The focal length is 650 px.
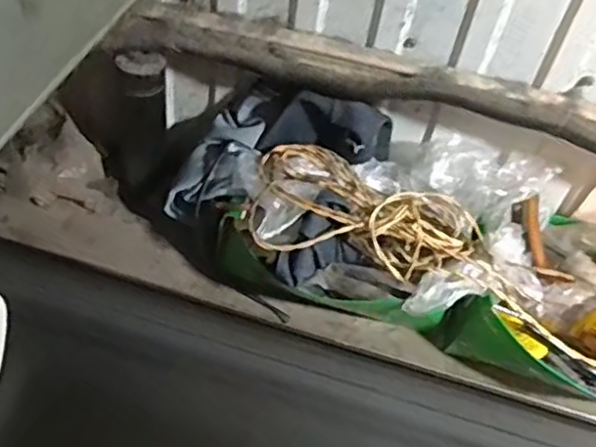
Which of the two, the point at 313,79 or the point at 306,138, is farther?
the point at 306,138

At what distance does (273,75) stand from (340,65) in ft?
0.30

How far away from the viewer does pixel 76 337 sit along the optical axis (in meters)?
0.90

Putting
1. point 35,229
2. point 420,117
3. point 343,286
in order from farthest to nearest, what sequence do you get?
1. point 35,229
2. point 420,117
3. point 343,286

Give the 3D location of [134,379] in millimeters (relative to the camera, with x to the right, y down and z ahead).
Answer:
(-225, 214, 869)

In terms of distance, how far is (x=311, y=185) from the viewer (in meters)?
0.89

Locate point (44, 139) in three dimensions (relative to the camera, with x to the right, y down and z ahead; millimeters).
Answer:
(-496, -163, 1245)

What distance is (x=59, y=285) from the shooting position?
0.99 m

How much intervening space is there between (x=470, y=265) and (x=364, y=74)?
284mm

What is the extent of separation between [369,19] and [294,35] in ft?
0.34

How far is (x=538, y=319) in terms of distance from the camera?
89.5 cm

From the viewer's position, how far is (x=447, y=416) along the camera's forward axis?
0.90 metres

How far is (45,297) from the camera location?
3.137 ft

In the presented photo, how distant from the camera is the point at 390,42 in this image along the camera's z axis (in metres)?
0.86

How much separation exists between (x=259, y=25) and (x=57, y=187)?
491mm

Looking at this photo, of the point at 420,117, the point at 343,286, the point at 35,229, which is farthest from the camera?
the point at 35,229

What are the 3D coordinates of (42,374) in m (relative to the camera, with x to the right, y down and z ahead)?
(-0.346, 0.203, 0.852)

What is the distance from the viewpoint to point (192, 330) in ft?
3.12

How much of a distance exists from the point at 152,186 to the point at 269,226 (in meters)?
0.34

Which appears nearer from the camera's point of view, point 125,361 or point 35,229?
point 125,361

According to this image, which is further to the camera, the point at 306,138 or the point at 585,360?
the point at 306,138

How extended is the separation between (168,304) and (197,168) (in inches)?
8.42

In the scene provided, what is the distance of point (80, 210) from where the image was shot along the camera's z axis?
44.62 inches
